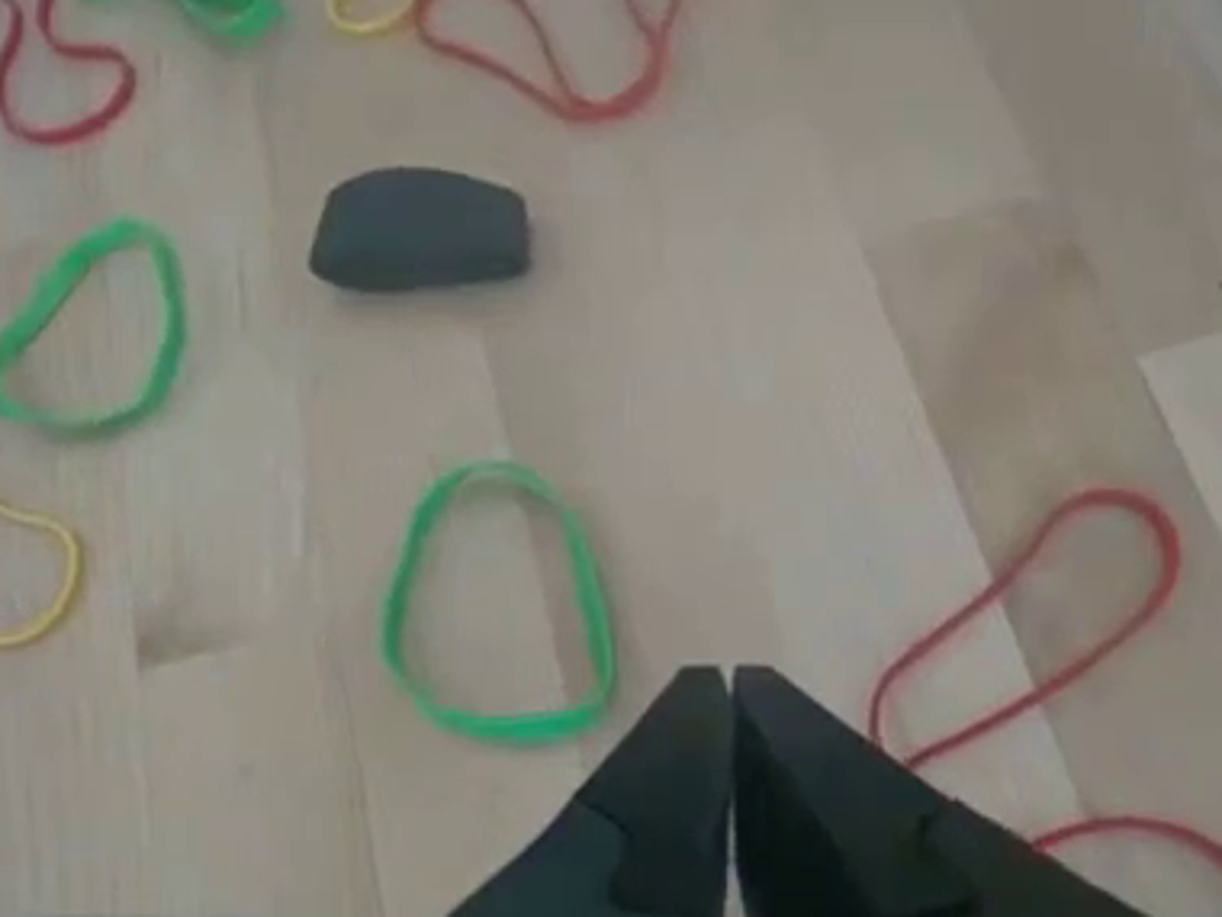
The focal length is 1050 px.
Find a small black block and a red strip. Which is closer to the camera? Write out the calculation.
Small black block: pixel (422, 230), depth ~ 24.8 cm
Red strip: pixel (561, 98), depth ~ 27.7 cm
Comparison: 24.8 < 27.7
Closer: small black block
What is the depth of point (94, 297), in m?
0.274
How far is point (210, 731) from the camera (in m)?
0.229
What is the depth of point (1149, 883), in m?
0.195
